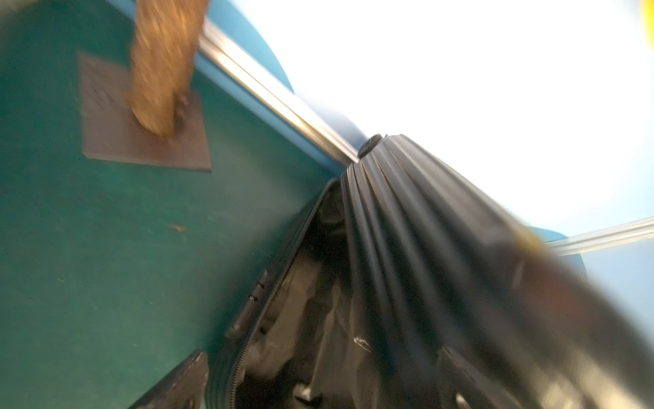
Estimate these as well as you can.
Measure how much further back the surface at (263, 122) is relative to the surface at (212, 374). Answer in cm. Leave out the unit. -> 17.7
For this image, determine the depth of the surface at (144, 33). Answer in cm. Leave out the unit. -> 21.9
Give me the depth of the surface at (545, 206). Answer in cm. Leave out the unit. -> 60.5
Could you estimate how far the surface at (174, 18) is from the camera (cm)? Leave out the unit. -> 21.0
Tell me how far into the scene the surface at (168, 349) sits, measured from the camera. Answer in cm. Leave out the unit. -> 24.5
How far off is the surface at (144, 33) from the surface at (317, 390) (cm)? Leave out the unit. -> 43.8
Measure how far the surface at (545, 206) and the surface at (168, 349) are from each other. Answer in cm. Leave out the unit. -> 84.7
